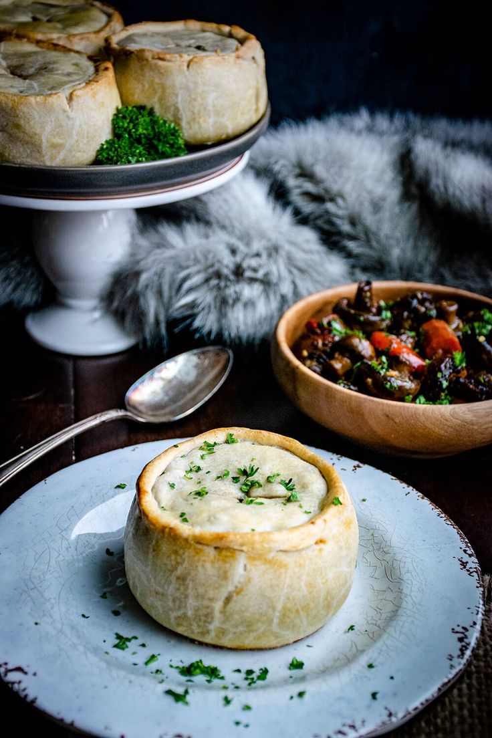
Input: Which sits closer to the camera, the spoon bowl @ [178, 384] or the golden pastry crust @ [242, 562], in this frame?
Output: The golden pastry crust.
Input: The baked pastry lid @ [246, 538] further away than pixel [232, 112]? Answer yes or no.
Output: No.
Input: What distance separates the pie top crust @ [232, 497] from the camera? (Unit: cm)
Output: About 50.8 cm.
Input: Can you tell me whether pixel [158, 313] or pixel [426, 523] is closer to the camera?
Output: Pixel [426, 523].
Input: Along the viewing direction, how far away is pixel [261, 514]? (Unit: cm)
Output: About 49.5 cm.
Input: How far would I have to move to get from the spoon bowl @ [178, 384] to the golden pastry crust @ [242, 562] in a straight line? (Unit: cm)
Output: About 24.4 cm.
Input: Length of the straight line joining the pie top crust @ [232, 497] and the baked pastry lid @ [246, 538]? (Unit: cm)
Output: About 3.4 cm.
